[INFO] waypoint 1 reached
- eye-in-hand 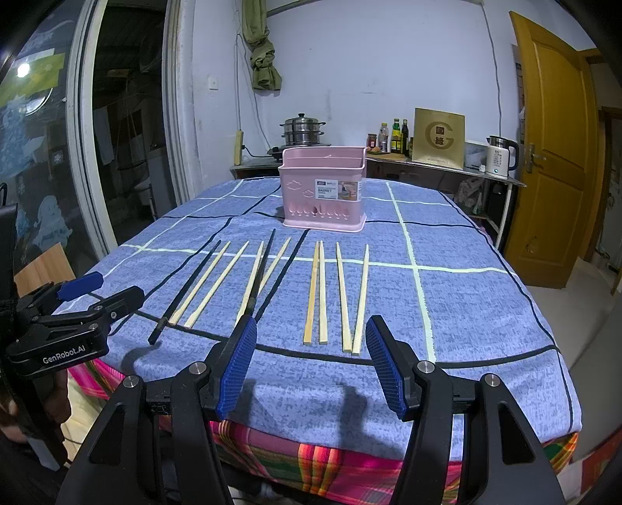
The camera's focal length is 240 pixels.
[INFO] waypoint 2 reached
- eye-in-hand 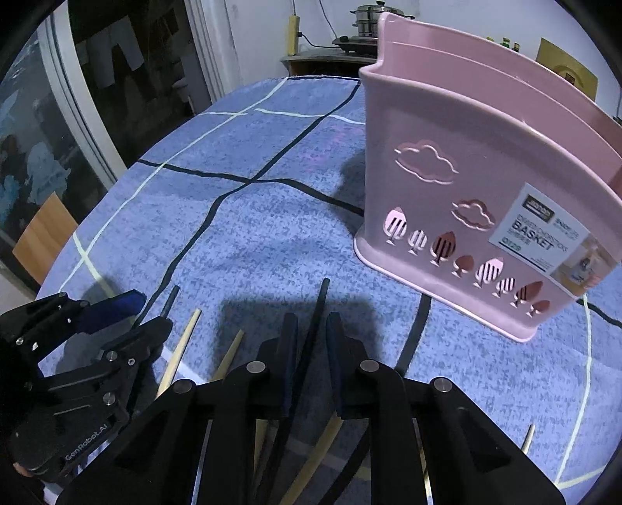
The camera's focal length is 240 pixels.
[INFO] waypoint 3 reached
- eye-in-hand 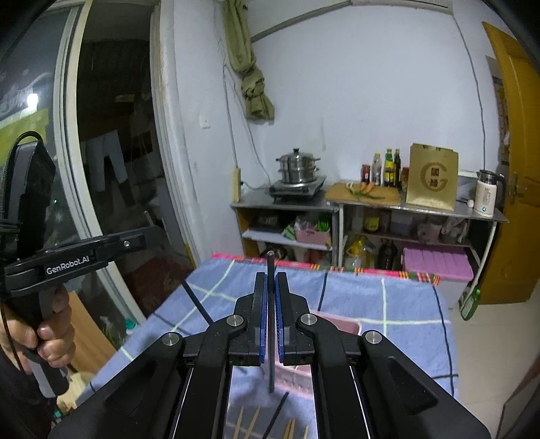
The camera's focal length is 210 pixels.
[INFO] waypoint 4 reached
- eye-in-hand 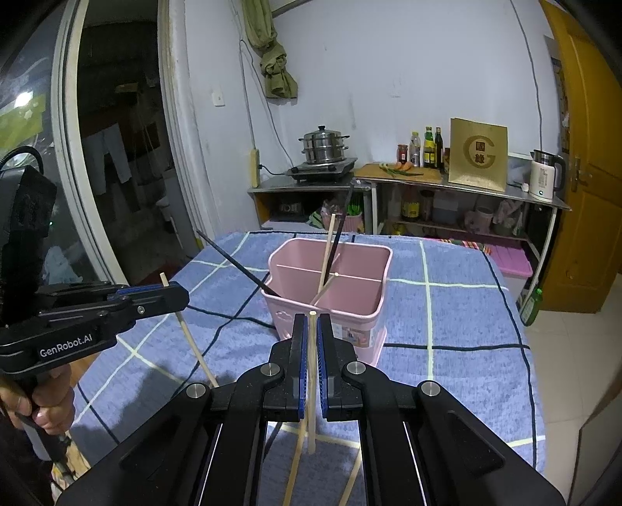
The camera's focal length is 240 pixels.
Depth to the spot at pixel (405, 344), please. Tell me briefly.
Looks like 31.1 cm.
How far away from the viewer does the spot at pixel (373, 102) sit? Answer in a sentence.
It's about 124.5 cm away.
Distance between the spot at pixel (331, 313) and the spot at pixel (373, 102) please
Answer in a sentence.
I get 150.8 cm.
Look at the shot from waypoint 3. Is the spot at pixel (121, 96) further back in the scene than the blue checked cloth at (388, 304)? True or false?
true
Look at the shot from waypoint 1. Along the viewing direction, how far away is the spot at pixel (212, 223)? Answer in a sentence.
I'd estimate 45.2 cm.
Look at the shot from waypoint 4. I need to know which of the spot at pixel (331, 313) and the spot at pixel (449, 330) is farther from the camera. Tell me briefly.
The spot at pixel (449, 330), by depth.
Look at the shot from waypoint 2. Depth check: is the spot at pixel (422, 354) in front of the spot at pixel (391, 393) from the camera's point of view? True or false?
false
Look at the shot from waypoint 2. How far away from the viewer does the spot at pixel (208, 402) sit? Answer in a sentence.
I'd say 6.3 cm.
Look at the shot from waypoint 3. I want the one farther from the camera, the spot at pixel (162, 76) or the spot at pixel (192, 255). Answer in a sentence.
The spot at pixel (192, 255) is farther.
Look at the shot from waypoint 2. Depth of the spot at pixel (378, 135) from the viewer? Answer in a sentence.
The depth is 8.3 cm.
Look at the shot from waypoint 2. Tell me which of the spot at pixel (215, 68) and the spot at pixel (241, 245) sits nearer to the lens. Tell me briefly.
The spot at pixel (241, 245), I think.
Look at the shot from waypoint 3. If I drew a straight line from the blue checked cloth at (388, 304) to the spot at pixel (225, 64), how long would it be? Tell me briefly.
Close to 166.1 cm.
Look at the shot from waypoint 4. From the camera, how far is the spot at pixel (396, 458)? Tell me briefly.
Around 4.1 cm.
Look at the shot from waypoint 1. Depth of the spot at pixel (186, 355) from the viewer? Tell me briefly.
Looks like 19.1 cm.
